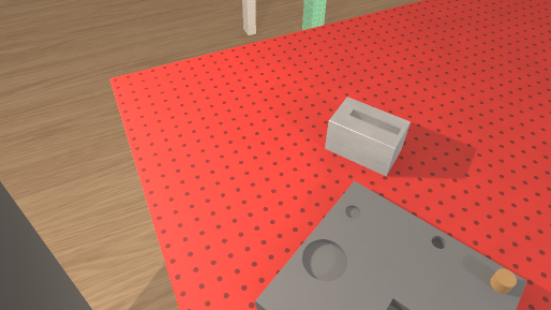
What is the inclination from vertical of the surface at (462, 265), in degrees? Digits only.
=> 90
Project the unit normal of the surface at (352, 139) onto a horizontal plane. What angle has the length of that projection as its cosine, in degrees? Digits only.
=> 0
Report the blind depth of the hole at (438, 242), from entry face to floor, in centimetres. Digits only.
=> 1.2
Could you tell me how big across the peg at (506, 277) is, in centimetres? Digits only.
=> 1.9
